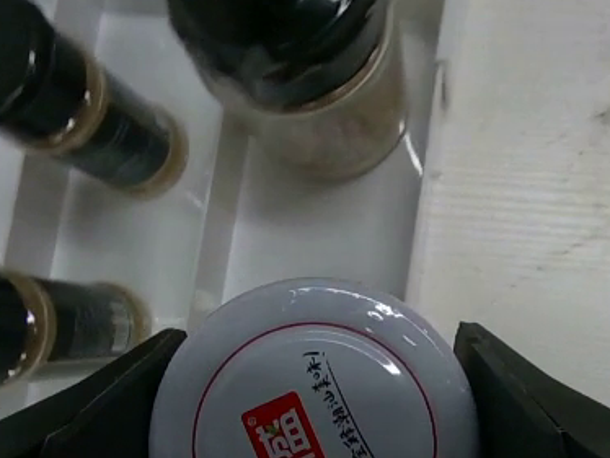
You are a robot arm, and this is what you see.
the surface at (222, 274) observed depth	268 mm
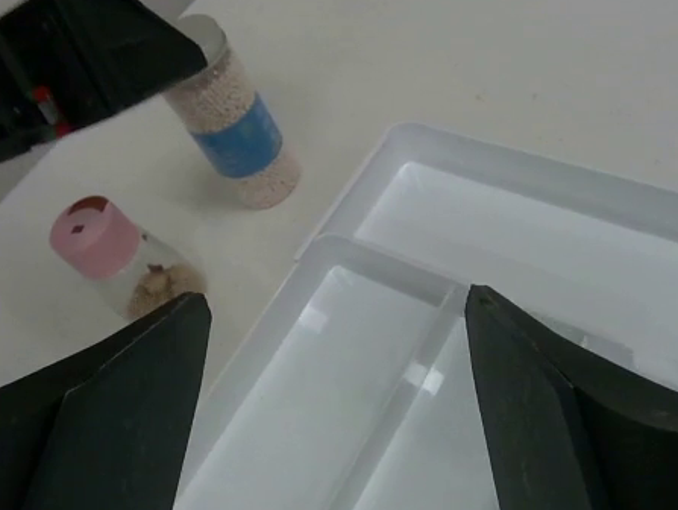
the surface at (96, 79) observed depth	232 mm
